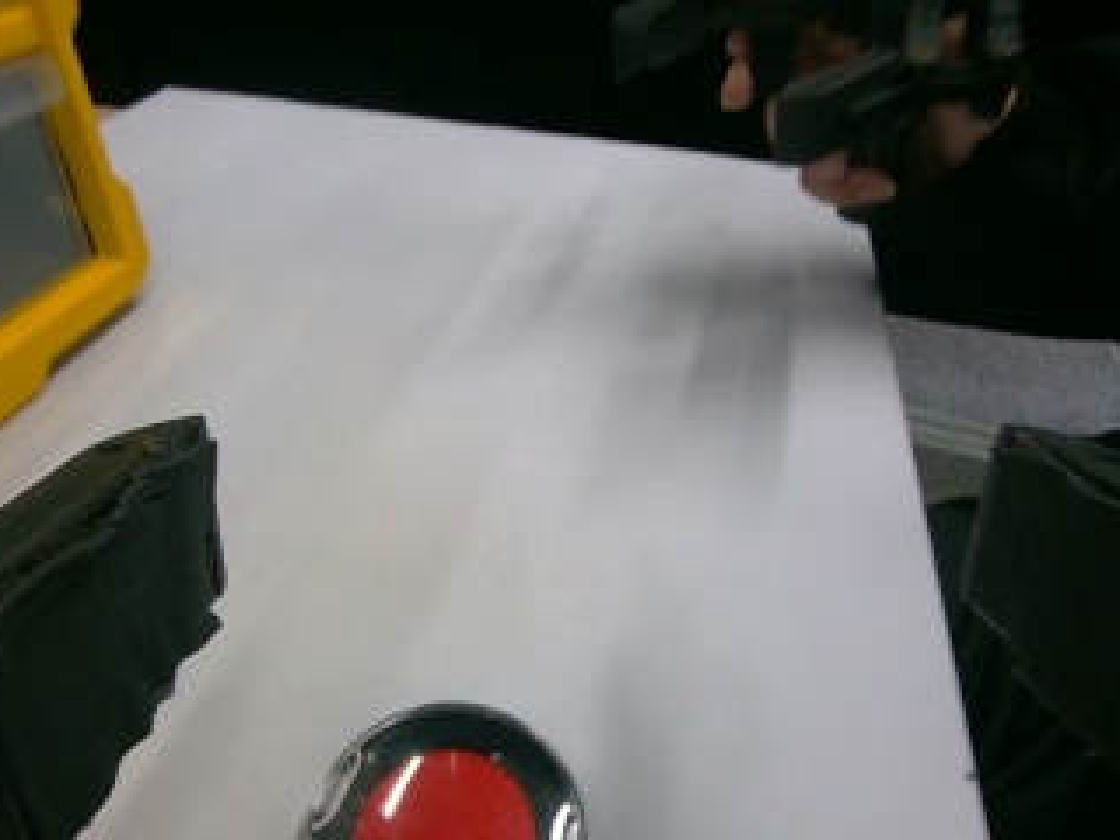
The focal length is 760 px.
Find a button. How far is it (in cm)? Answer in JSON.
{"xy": [449, 792], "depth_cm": 17.3}
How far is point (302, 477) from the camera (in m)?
0.261
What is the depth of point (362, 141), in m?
0.500
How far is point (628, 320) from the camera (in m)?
0.344
